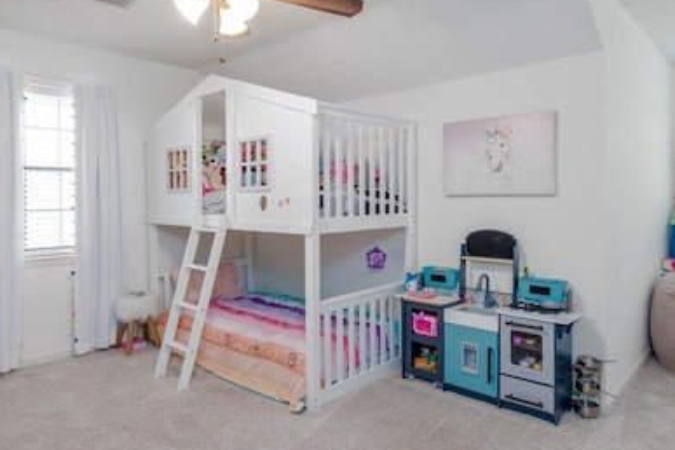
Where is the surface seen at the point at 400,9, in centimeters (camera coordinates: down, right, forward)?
(-142, 42, 311)

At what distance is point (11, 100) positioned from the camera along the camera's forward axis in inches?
143

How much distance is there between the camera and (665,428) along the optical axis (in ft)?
8.87

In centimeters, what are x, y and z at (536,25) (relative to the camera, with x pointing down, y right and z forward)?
(-122, 121, 287)

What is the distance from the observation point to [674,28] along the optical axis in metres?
3.49

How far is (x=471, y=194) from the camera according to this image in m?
3.49

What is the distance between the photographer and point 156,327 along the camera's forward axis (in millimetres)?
4302

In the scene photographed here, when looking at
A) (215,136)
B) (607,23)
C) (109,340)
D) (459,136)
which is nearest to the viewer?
(607,23)

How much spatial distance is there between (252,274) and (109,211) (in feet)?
5.23

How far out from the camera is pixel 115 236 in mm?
4166

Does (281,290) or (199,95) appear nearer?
(199,95)

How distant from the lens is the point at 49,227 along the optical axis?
3963 millimetres

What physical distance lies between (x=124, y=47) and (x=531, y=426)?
412 centimetres

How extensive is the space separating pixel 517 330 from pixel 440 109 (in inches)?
67.6

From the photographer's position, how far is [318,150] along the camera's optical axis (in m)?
3.05

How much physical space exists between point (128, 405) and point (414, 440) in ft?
5.85

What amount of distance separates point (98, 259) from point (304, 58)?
2386 millimetres

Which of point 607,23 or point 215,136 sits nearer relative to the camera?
point 607,23

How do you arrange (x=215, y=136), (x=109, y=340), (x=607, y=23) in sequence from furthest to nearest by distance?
(x=215, y=136), (x=109, y=340), (x=607, y=23)

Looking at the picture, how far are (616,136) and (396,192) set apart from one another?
1.53 m

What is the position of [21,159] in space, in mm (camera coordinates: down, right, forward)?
(-508, -2404, 3719)

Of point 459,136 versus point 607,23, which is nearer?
point 607,23

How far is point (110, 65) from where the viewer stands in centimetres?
420
